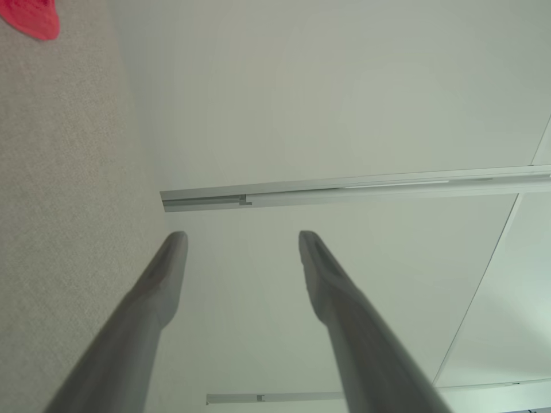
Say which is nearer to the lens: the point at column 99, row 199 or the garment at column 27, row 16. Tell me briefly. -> Closer: the garment at column 27, row 16
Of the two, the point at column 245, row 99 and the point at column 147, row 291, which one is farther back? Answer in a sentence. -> The point at column 245, row 99 is more distant.
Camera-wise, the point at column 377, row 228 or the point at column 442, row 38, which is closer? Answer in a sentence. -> It's the point at column 442, row 38.
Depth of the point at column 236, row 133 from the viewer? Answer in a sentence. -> I'd say 0.664 m.
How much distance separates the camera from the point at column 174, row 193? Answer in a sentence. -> Its depth is about 0.723 m.
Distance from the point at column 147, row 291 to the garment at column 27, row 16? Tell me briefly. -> Roughly 0.193 m.
